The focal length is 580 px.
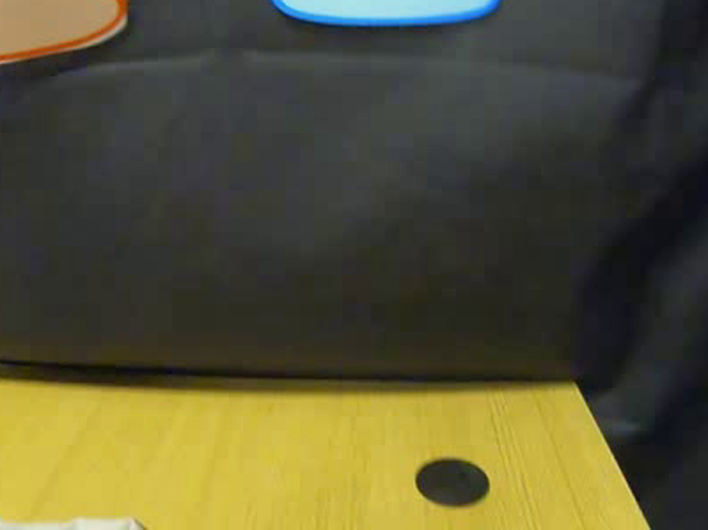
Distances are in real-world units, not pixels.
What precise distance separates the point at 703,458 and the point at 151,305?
62.0 centimetres

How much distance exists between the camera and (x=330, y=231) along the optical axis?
1.543ft

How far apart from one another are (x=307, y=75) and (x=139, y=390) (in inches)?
13.59

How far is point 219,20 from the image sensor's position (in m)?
0.388

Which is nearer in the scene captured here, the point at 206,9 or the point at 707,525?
the point at 206,9

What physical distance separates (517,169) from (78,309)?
41.6cm

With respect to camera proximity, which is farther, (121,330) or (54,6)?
(121,330)

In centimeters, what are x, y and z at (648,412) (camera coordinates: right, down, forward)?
(30.9, 17.2, 52.2)

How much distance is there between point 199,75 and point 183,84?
0.60 inches

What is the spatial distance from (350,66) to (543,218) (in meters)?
0.213

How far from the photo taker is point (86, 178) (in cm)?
45.0

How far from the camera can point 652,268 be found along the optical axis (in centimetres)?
47.2

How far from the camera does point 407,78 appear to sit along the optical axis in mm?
412

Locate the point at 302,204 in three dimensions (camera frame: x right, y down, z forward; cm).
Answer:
(-4.3, -5.6, 46.2)

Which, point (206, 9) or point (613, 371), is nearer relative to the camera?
point (206, 9)

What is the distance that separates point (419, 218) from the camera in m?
0.466

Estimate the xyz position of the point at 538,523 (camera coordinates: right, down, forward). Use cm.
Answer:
(12.4, 20.0, 33.6)

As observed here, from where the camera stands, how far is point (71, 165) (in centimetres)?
44.5

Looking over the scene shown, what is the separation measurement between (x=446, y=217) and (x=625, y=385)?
0.272 meters

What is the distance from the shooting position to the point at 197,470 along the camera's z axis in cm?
39.6

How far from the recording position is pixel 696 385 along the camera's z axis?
0.507 metres
